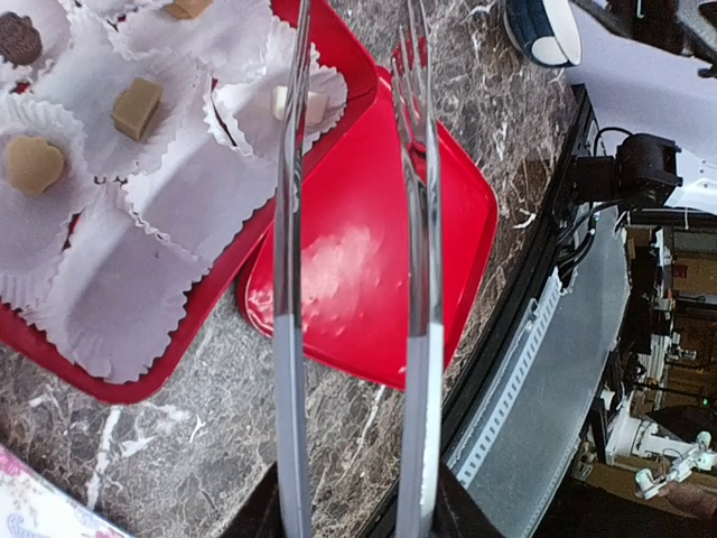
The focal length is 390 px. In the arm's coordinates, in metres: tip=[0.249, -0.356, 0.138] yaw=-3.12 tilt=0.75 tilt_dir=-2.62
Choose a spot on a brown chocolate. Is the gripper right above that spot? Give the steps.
Brown chocolate: pixel (136, 105)
Going straight down, the gripper lands at: (208, 363)
Error right in the image ~ -0.037 m
Error up in the image ~ 0.123 m
Image right, in the arm's axes = (cos(yaw), sin(yaw)) = (cos(-3.12), sin(-3.12)) = (-1.000, -0.022)
Image up, in the arm's axes = (-sin(yaw), cos(yaw)) = (0.022, -1.000)
Move = error right * image right + error up * image up = -0.037 * (-1.000, -0.022) + 0.123 * (0.022, -1.000) = (0.040, -0.122) m
Target = tip + move = (0.249, -0.356) + (0.040, -0.122) = (0.289, -0.478) m
Length of the move = sqrt(0.040**2 + (-0.122)**2) = 0.128 m
Lined up (within 0.02 m)? 0.128 >= 0.02, so no
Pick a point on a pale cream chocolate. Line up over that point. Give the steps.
Pale cream chocolate: pixel (36, 163)
Going straight down, the gripper lands at: (208, 363)
Error right in the image ~ -0.080 m
Error up in the image ~ 0.098 m
Image right, in the arm's axes = (cos(yaw), sin(yaw)) = (cos(-3.12), sin(-3.12)) = (-1.000, -0.022)
Image up, in the arm's axes = (-sin(yaw), cos(yaw)) = (0.022, -1.000)
Move = error right * image right + error up * image up = -0.080 * (-1.000, -0.022) + 0.098 * (0.022, -1.000) = (0.082, -0.096) m
Target = tip + move = (0.249, -0.356) + (0.082, -0.096) = (0.331, -0.452) m
Length of the move = sqrt(0.082**2 + (-0.096)**2) = 0.126 m
Lined up already (within 0.02 m)? 0.126 >= 0.02, so no
